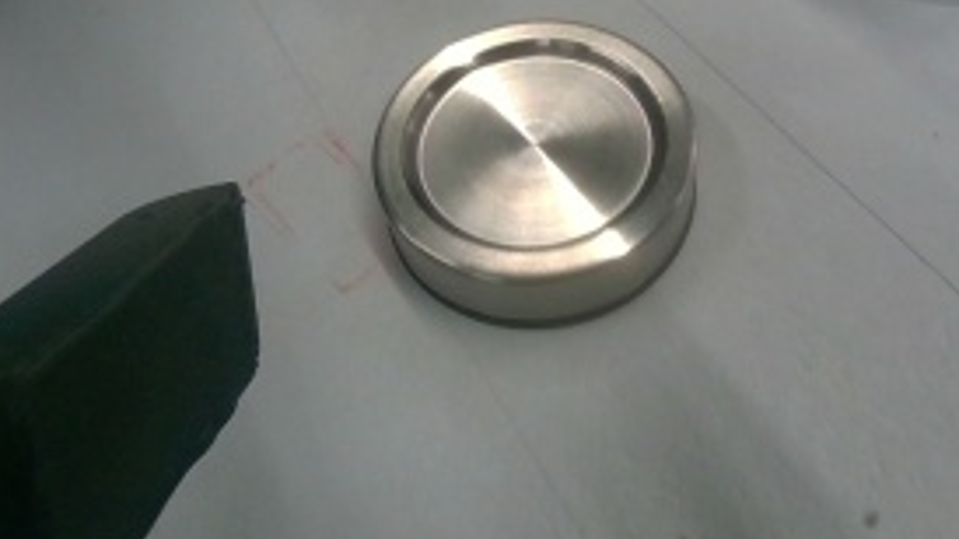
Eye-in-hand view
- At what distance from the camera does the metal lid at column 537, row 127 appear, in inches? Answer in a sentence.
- The camera is separated from the metal lid at column 537, row 127 by 6.7 inches.
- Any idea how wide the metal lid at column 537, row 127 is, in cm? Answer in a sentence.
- The metal lid at column 537, row 127 has a width of 6.8 centimetres.
